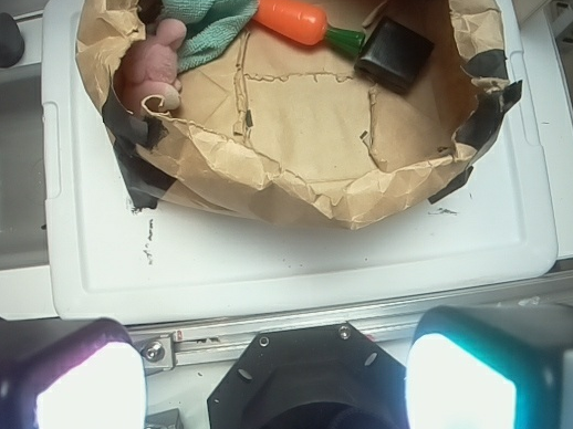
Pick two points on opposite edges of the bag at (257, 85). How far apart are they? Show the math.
True size ≈ 23.4 cm
Edges: (85, 85), (519, 85)
Apparent size = 519 − 85 = 434 px
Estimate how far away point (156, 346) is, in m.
0.284
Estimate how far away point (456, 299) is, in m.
0.291
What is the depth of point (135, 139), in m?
0.184
